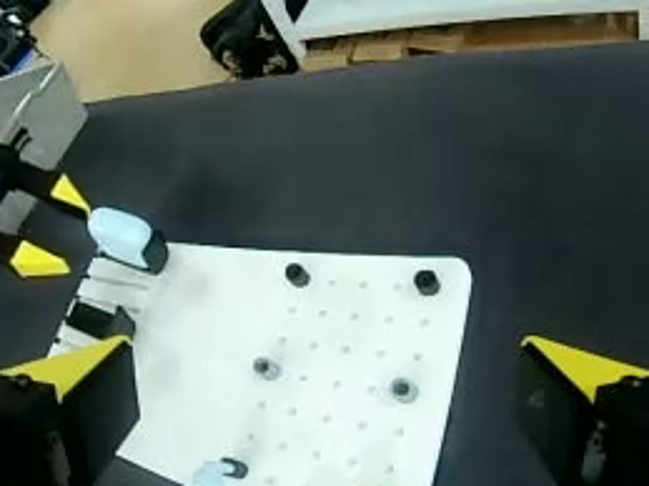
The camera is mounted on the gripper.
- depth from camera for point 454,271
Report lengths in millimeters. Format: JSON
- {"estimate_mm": 288}
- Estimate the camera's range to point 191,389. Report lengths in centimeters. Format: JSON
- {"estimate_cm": 31.2}
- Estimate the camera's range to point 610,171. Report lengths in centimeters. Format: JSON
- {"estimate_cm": 28.1}
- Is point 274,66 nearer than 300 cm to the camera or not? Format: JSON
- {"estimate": true}
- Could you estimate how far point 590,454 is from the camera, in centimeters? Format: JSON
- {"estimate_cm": 7.6}
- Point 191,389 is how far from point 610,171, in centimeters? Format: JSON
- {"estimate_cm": 28.4}
